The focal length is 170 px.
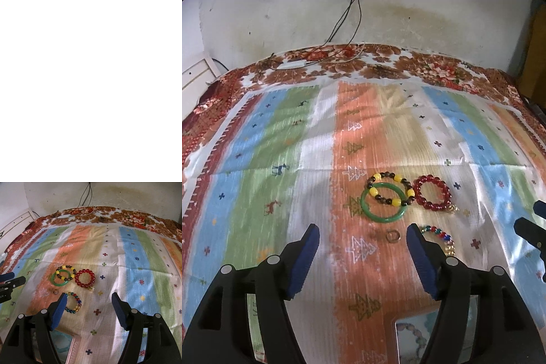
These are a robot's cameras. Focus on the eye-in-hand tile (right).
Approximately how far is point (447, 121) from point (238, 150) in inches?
22.01

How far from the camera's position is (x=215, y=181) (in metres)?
0.276

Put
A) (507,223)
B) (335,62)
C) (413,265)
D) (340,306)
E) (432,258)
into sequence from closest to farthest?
1. (432,258)
2. (340,306)
3. (413,265)
4. (507,223)
5. (335,62)

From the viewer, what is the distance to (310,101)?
0.451 meters

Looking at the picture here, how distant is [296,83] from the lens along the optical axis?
54.5 centimetres

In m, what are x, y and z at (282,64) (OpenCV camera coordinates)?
(-0.401, -0.589, 0.642)

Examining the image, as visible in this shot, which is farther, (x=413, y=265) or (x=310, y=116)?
(x=310, y=116)

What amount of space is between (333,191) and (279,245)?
122 millimetres

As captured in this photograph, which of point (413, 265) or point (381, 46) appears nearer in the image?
point (413, 265)

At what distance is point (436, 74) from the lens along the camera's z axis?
25.67 inches

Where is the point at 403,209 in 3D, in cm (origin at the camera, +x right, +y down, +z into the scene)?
(6.2, 4.3, 26.4)

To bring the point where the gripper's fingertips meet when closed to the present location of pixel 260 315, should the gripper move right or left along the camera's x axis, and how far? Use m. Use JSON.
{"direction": "left", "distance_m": 0.036}

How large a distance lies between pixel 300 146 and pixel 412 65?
27.23 inches

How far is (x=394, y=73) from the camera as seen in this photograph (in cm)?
61.6

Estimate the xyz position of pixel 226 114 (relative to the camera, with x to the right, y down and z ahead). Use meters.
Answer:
(-0.494, -0.247, 0.437)

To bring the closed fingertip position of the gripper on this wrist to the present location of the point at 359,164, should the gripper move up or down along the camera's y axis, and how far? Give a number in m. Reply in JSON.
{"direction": "up", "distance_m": 0.070}

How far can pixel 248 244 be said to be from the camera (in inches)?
8.28

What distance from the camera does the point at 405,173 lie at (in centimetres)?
31.0

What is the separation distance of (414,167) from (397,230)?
0.131 metres

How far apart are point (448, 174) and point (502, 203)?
0.144 meters

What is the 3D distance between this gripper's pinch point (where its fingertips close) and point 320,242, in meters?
0.124

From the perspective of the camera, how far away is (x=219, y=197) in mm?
254

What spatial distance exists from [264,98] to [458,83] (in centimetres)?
84.2

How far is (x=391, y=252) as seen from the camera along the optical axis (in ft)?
0.736

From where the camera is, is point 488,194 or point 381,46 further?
point 381,46

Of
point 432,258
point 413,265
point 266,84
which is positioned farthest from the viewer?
point 266,84

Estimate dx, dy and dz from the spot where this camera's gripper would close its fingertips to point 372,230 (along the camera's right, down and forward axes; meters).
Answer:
(0.014, 0.034, 0.114)
